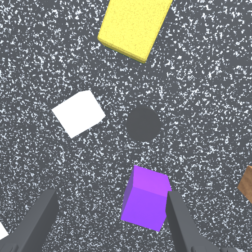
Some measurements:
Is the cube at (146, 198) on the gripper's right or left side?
right

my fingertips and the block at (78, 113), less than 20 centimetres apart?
yes

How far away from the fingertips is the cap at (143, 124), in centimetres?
~10.7 centimetres

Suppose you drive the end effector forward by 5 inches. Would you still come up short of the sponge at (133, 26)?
no

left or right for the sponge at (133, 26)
right

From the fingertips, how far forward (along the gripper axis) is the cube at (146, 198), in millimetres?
~58 millimetres

